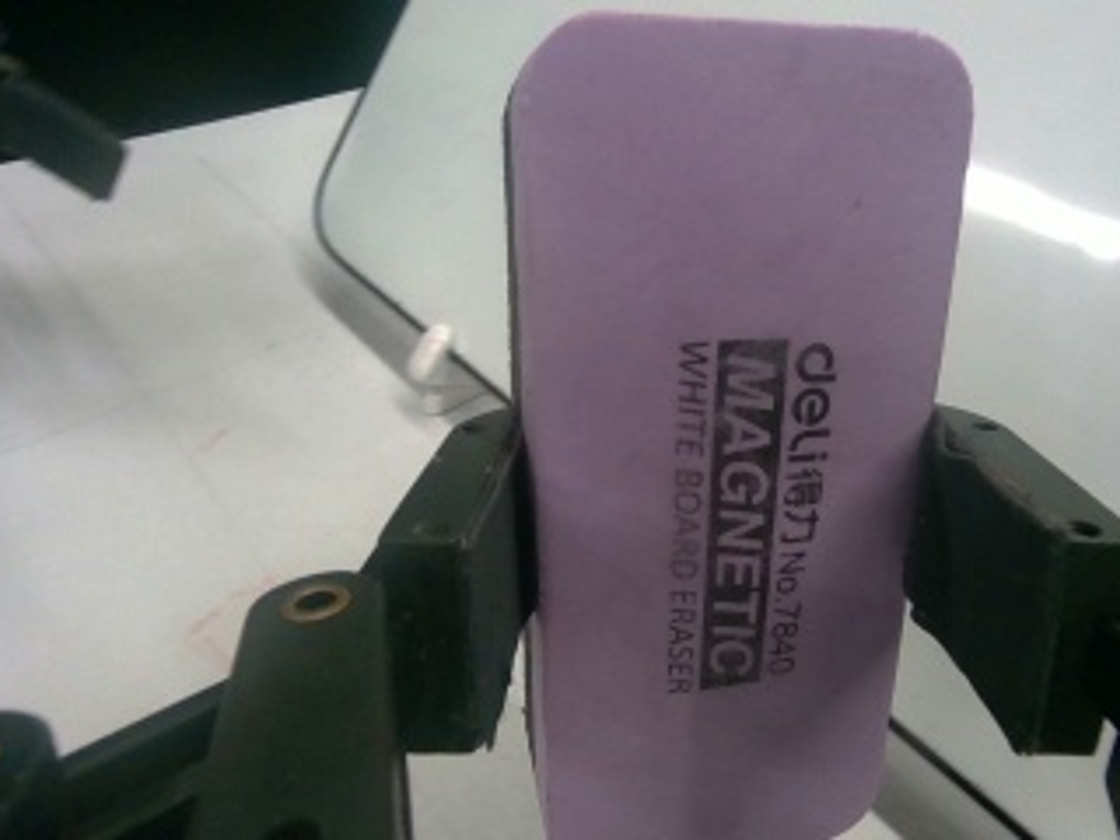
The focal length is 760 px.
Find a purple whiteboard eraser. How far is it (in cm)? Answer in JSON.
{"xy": [740, 152], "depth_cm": 7.6}
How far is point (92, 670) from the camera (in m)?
0.21
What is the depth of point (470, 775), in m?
0.20
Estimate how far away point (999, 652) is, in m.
0.08
